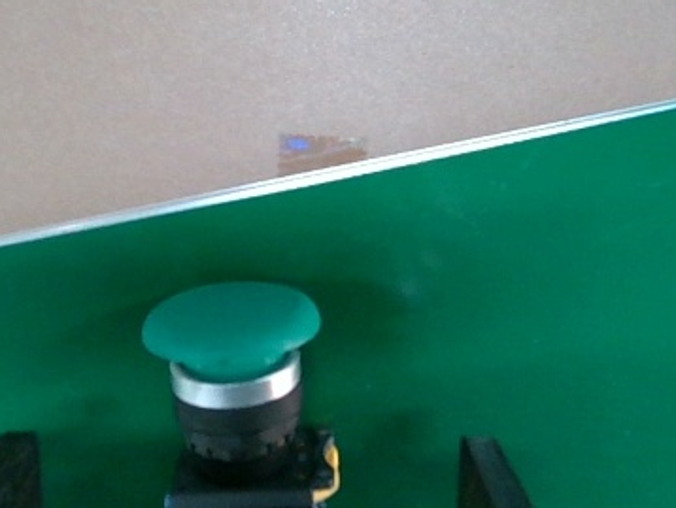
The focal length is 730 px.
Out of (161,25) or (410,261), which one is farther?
(161,25)

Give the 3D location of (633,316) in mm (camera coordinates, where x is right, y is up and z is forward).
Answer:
(71, -15, 182)

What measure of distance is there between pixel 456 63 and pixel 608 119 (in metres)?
0.08

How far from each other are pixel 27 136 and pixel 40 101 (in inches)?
0.51

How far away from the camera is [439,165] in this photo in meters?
0.17

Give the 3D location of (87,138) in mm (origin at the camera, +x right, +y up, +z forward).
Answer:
(-85, 39, 241)

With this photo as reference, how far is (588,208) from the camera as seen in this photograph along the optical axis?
177mm

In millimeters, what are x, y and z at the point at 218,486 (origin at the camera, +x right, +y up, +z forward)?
(-25, -48, 156)

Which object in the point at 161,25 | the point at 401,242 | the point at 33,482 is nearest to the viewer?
the point at 33,482

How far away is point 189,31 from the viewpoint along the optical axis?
0.24 meters

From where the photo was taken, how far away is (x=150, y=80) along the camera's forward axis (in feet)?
0.78

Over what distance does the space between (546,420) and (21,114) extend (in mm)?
189

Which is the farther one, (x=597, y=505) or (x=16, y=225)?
(x=16, y=225)

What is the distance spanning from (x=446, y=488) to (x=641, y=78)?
5.84 inches

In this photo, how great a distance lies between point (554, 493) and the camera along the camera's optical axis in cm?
18.8

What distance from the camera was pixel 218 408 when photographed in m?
0.15

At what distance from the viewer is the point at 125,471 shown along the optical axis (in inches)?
7.24

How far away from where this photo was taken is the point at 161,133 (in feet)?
0.79

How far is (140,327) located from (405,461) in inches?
2.87

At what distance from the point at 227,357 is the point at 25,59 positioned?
0.14 m

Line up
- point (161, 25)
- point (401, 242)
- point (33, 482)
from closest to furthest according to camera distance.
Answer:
point (33, 482) → point (401, 242) → point (161, 25)

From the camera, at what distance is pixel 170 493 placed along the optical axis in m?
0.15

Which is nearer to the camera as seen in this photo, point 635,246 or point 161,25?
point 635,246
